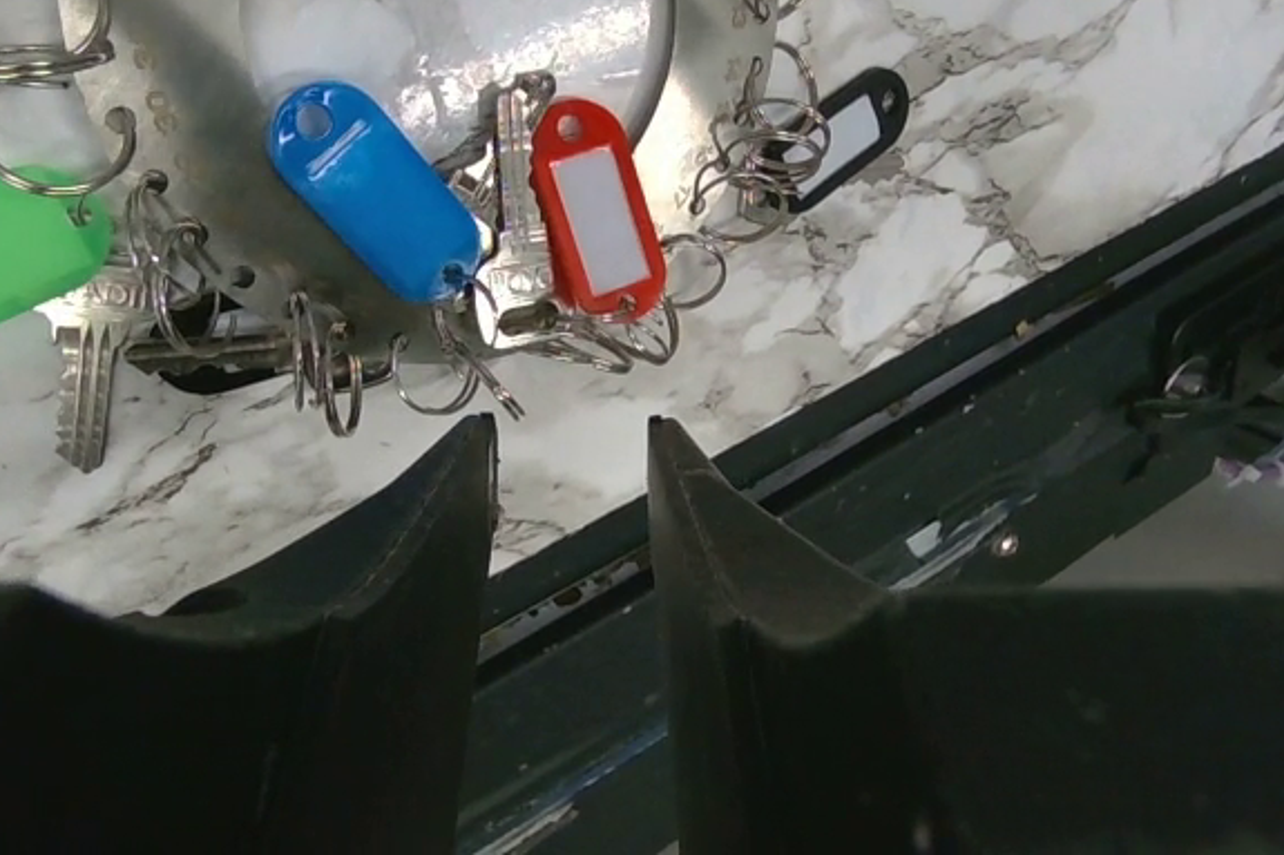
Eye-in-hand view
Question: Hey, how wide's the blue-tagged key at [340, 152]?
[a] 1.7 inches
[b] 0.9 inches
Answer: b

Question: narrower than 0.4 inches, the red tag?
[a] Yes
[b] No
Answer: b

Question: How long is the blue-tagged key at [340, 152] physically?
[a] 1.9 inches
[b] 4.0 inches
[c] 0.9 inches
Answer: a

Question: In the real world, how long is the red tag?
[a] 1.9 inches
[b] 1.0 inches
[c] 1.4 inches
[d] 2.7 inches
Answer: a

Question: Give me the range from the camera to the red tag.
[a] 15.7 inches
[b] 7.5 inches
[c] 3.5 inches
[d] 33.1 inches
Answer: b

